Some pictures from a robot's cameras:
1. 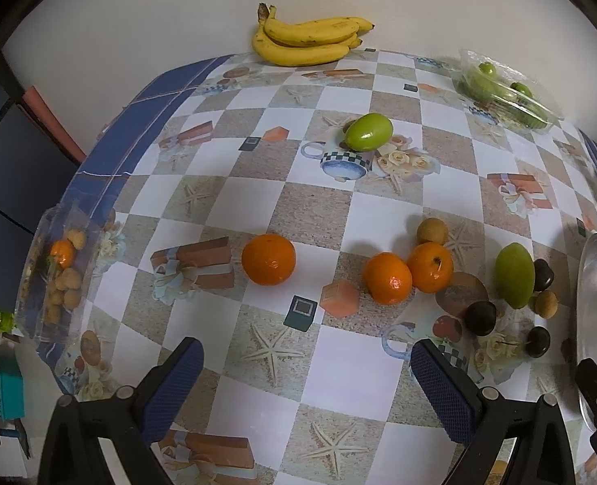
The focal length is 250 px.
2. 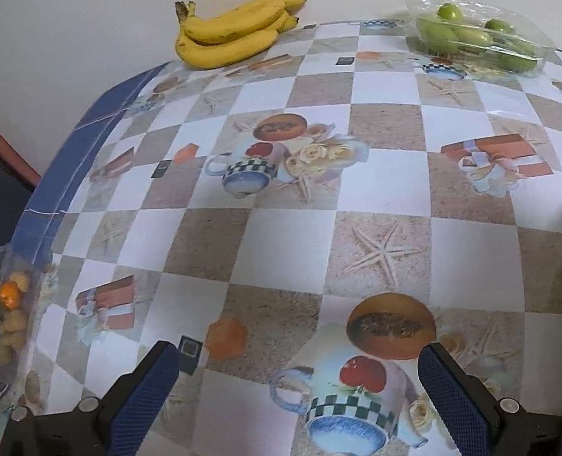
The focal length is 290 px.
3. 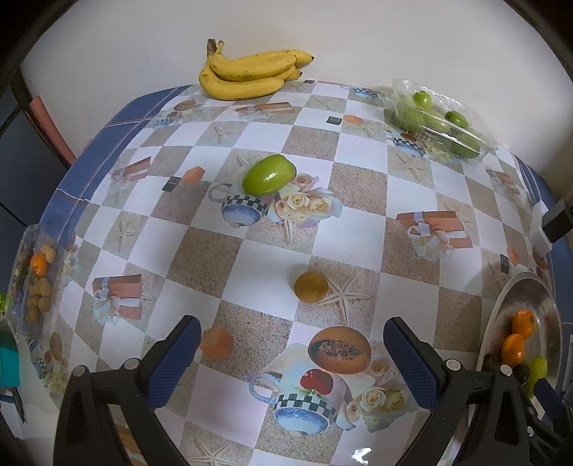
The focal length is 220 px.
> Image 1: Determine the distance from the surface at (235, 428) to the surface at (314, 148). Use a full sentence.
The distance of the surface at (235, 428) from the surface at (314, 148) is about 27.4 cm.
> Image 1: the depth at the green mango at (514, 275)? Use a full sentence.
The green mango at (514, 275) appears at a camera distance of 13.9 cm.
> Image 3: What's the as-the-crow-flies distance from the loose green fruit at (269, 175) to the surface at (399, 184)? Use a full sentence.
Going straight from the loose green fruit at (269, 175) to the surface at (399, 184) covers 15.2 cm.
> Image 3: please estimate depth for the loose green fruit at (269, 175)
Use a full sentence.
The loose green fruit at (269, 175) is at a depth of 20.4 cm.
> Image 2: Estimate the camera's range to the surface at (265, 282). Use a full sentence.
The depth of the surface at (265, 282) is 19.0 cm.
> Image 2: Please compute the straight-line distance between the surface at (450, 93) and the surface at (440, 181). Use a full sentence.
Going straight from the surface at (450, 93) to the surface at (440, 181) covers 12.1 cm.
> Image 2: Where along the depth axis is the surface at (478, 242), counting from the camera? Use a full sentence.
The surface at (478, 242) lies at roughly 15.7 cm from the camera.
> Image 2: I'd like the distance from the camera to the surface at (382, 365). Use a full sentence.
The picture puts the surface at (382, 365) at a depth of 14.0 cm.
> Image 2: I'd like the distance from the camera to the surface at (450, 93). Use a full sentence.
From the lens, the surface at (450, 93) is about 22.9 cm away.
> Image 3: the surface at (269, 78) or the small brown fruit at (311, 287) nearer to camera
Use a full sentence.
Out of the surface at (269, 78) and the small brown fruit at (311, 287), closest to the camera is the small brown fruit at (311, 287).
